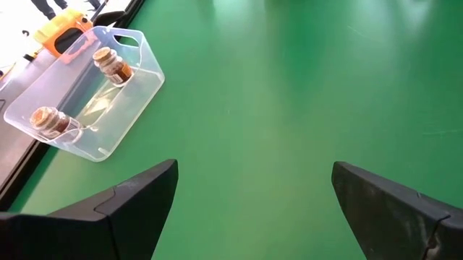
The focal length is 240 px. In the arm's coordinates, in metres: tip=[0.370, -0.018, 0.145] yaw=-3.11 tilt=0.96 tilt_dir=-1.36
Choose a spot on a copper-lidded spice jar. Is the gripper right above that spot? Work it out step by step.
Copper-lidded spice jar: pixel (114, 68)
Going straight down, the gripper lands at: (281, 233)
Offset right in the picture ≈ -0.236 m
Offset up in the picture ≈ 0.253 m
Picture right, in the arm's axes = (cos(yaw), sin(yaw)) = (cos(-3.11), sin(-3.11)) = (-1.000, -0.032)
Picture up, in the arm's axes = (-sin(yaw), cos(yaw)) = (0.032, -1.000)
Move = offset right · picture right + offset up · picture up = -0.236 · (-1.000, -0.032) + 0.253 · (0.032, -1.000) = (0.244, -0.245) m
Goal = tip + move = (0.370, -0.018) + (0.244, -0.245) = (0.614, -0.263) m
Distance to move = √(0.244² + (-0.245)²) = 0.346 m
Lined up (within 0.02 m)? 0.346 ≥ 0.02, so no
